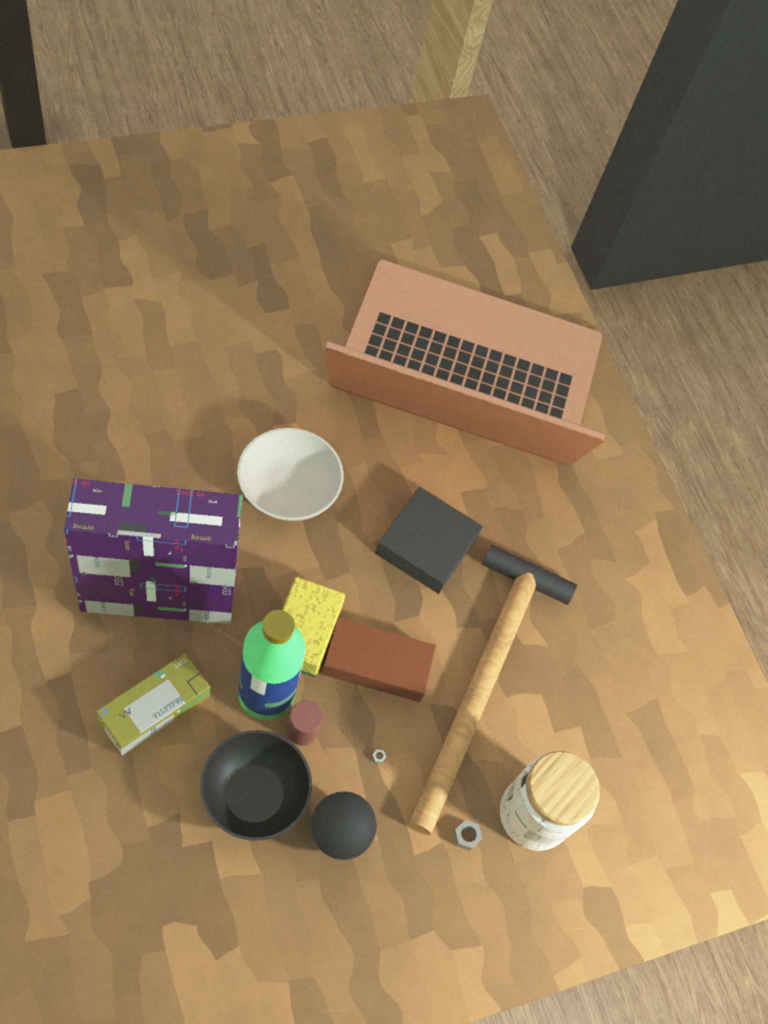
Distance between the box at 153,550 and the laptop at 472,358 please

Approximately 1.8 ft.

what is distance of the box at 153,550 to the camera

The camera is 3.7 ft from the box at 153,550.

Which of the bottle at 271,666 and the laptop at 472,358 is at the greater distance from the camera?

That would be the laptop.

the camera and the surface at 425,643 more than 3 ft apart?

yes

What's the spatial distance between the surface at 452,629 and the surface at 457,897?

Best guess: 1.0 ft.

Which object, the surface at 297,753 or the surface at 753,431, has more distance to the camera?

The surface at 753,431 sits farther back.

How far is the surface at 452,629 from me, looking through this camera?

I'd estimate 4.3 ft.

